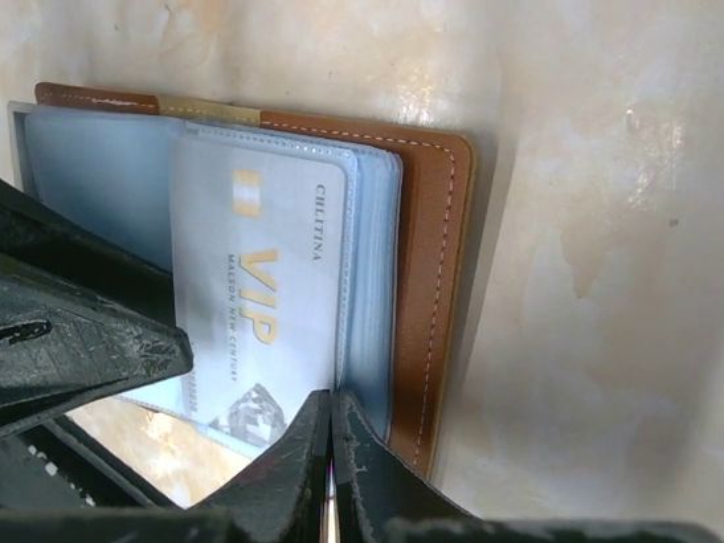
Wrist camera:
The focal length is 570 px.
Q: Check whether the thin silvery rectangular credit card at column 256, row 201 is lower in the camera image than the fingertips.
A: No.
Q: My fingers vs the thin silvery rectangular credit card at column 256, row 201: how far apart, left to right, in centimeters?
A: Left 1.9 cm.
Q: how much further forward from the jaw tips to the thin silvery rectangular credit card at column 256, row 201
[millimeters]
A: 33 mm.
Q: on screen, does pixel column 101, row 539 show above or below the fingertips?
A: Below.
